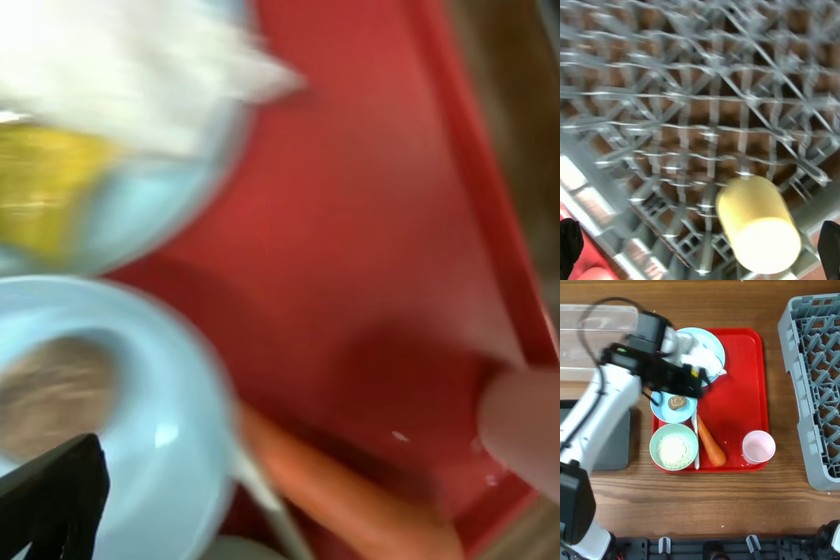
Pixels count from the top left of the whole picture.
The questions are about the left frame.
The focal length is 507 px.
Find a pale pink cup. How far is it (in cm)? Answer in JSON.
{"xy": [545, 417], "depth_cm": 24.6}
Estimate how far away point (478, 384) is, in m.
0.29
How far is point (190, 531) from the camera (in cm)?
18.2
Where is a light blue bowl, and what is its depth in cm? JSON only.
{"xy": [181, 387], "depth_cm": 20.2}
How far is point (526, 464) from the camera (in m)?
0.25
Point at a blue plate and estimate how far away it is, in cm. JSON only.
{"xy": [164, 210], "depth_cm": 19.9}
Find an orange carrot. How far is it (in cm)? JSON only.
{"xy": [342, 496], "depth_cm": 22.8}
